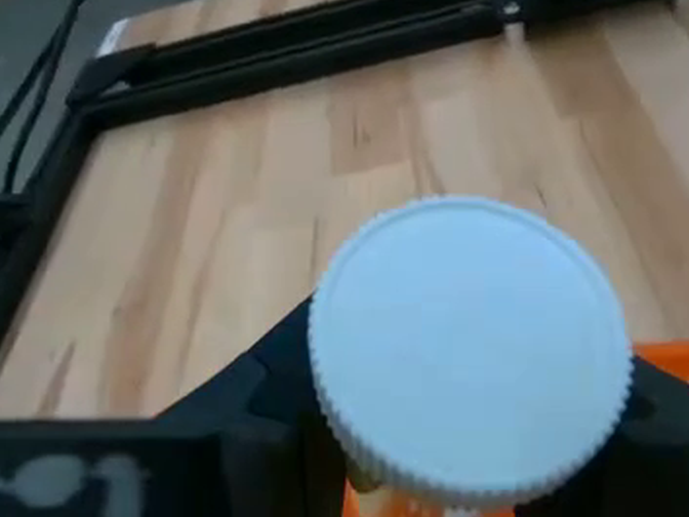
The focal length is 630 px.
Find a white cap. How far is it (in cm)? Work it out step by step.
Position in the image: (469, 344)
Endpoints: (311, 353), (631, 353)
Apparent span = 631 − 311 = 320 px
True span ≈ 2.6 cm
Distance from the camera = focal length × true span / apparent span = 630 × 2.6 / 320 = 5.1 cm
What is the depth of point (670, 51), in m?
0.363
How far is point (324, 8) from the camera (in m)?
0.476
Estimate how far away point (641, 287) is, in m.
0.261
